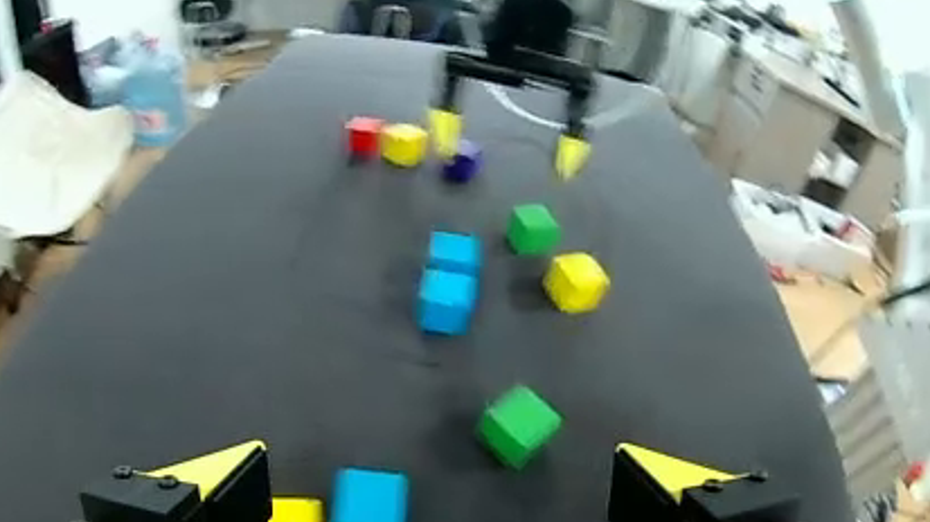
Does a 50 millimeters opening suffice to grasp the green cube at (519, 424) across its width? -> yep
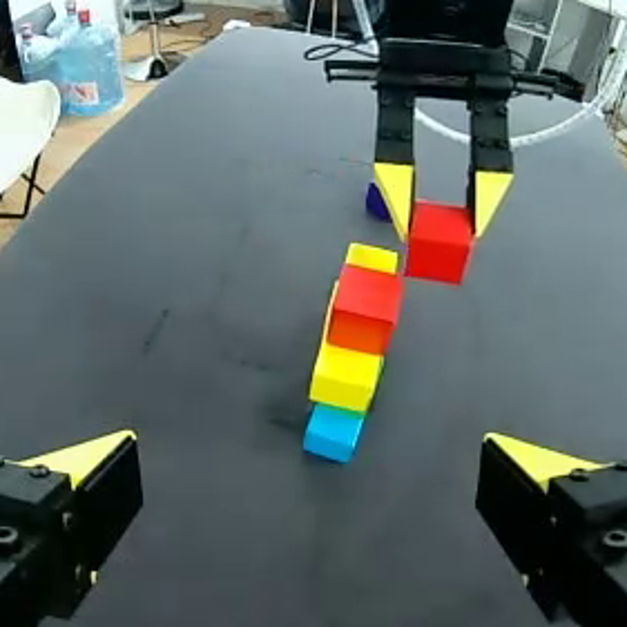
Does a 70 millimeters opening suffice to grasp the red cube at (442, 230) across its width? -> yep
